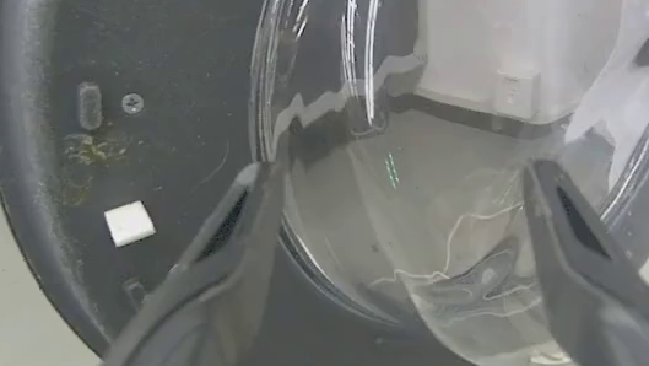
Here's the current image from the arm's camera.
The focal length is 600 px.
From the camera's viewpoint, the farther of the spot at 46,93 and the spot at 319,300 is the spot at 319,300.
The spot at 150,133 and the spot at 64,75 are 3.4 centimetres apart.
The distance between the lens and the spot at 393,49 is 22.8 centimetres.
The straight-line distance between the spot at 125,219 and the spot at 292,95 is 7.7 centimetres.
